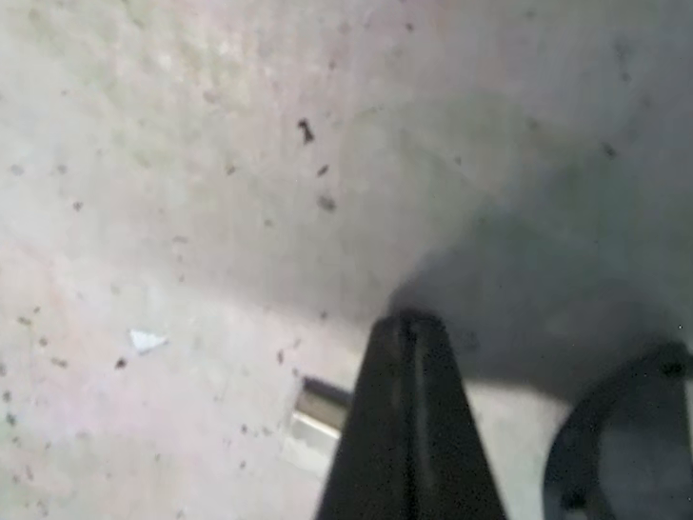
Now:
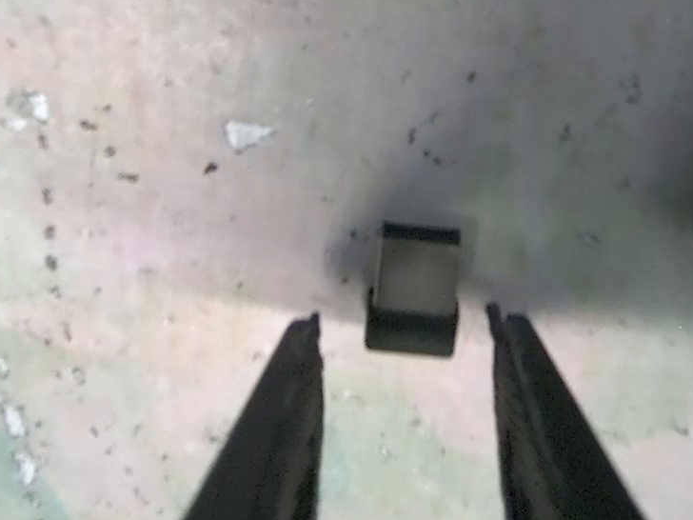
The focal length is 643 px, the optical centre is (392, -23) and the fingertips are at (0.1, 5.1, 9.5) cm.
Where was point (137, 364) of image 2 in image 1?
[86, 505]
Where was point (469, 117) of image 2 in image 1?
[327, 346]
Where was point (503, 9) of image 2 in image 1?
[340, 264]
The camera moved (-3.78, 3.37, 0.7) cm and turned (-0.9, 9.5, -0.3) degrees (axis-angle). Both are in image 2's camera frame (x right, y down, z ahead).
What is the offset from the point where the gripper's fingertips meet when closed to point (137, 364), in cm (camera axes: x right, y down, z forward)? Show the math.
Same point in image 1: (86, 505)
Lens distortion: small
Corrected for the turn = (86, 505) rotated by (0.9, -9.5, 0.3) degrees = (-55, 538)
Parallax in x = -55 − 137 = -192 px
Pixels from centre = -55 − 392 = -447 px
Depth = (focal length × move right − pixels from centre × move ahead) / parallax = (643 × (-3.78) − (-447) × 0.7) / (-192) = (-2430.54 − (-312.9)) / (-192) = -2117.64 / (-192) = 11.0 cm
Right of the camera ≈ -4.4 cm
Down from the camera ≈ 6.2 cm
From the fingertips = (right, down, depth) − fingertips = (-4.4, 6.2, 11.0) − (0.1, 5.1, 9.5) = (-4.5, 1.1, 1.5) cm
Between the fingers? maybe
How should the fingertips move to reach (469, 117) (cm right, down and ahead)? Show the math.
Same point in image 1: (327, 346)
Lens distortion: small
Corrected for the turn = (327, 346) rotated by (0.9, -9.5, 0.3) degrees = (216, 343)
Parallax in x = 216 − 469 = -253 px
Pixels from centre = 216 − 392 = -176 px
Depth = (focal length × move right − pixels from centre × move ahead) / parallax = (643 × (-3.78) − (-176) × 0.7) / (-253) = (-2430.54 − (-123.2)) / (-253) = -2307.34 / (-253) = 9.1 cm
Right of the camera ≈ 1.1 cm
Down from the camera ≈ 1.8 cm
From the fingertips = (right, down, depth) − fingertips = (1.1, 1.8, 9.1) − (0.1, 5.1, 9.5) = (1.0, -3.3, -0.4) cm
Between the fingers? no
